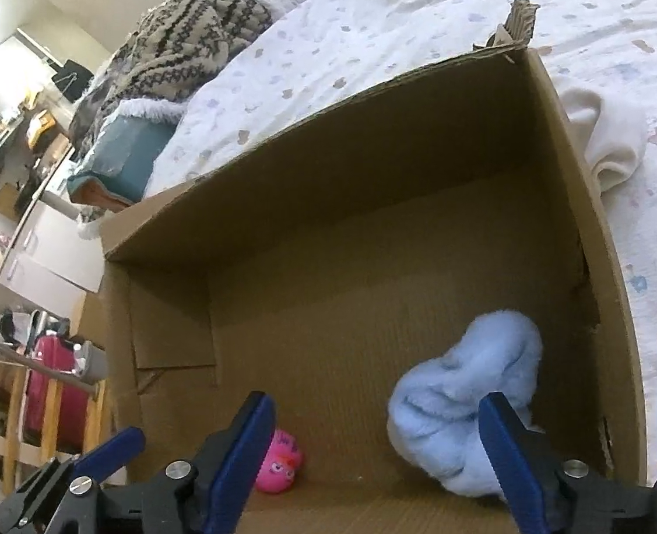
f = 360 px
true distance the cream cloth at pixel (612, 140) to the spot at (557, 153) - 102 mm
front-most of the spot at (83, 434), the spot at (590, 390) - the spot at (590, 390)
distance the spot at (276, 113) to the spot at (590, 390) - 541 mm
